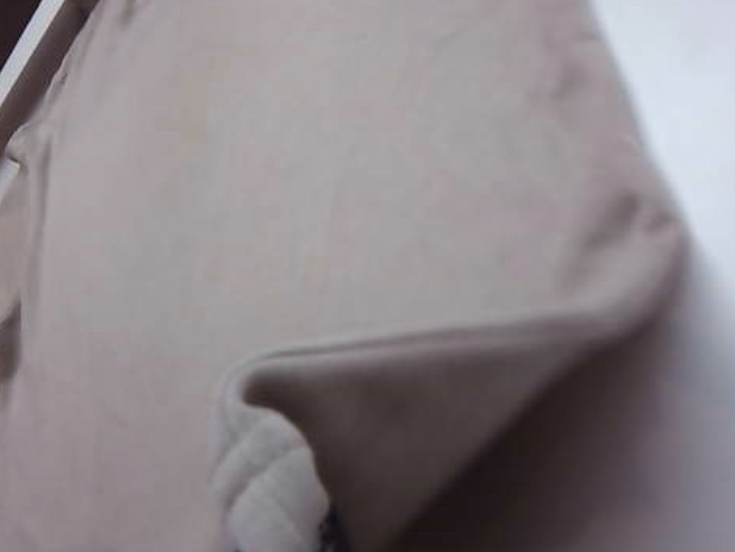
Query: What depth does the camera see the spot at 488,7 at?
Result: roughly 24.9 centimeters
Query: At which pixel can you see the cloth, and how far away, in cm? Not visible? Then just say "not visible".
Result: 326,150, 30.6 centimeters
